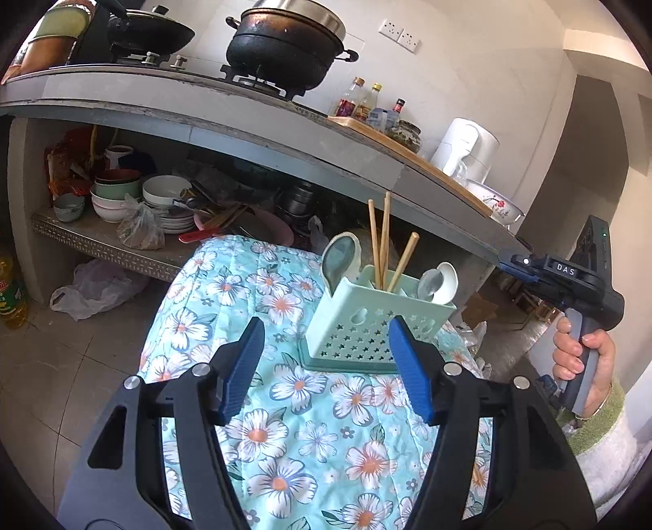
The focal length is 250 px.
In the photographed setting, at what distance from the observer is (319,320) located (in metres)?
0.306

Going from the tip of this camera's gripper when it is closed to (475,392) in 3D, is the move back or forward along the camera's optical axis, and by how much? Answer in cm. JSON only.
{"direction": "back", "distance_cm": 7.0}

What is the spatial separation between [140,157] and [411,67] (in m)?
1.137

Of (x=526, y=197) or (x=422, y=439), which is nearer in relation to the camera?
(x=422, y=439)

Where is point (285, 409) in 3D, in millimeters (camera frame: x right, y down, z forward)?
(-47, 167, 240)

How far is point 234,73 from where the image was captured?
1.599 feet

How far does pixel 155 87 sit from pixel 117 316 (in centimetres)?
75.9

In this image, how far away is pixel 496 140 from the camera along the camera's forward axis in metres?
0.720

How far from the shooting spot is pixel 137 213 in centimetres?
48.6

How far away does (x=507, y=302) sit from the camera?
126.80 inches

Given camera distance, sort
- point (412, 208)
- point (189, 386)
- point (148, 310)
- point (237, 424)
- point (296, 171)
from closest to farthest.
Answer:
point (189, 386) → point (237, 424) → point (296, 171) → point (412, 208) → point (148, 310)

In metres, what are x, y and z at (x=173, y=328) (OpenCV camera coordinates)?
(-0.196, 0.088, 0.265)

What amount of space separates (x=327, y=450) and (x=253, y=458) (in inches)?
3.22

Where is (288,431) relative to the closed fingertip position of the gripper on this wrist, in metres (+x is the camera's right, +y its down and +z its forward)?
(-0.041, 0.148, 0.088)

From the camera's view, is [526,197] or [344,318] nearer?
[344,318]

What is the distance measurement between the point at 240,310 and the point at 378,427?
0.246 m

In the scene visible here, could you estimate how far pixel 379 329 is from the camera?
303 millimetres

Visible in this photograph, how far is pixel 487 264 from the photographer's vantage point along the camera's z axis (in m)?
0.689

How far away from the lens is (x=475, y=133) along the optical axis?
2.267 ft

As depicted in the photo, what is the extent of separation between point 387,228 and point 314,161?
0.170m

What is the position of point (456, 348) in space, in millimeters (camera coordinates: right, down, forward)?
(283, 196, 475)

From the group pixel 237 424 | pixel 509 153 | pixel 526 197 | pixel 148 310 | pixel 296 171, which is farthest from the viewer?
pixel 526 197

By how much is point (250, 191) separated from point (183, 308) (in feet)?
1.832

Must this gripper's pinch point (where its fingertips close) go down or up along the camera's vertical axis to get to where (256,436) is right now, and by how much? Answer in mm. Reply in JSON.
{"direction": "down", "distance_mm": 146}

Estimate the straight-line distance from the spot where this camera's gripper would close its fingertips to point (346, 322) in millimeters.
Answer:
158

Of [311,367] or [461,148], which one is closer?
[311,367]

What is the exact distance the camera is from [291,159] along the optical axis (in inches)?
15.14
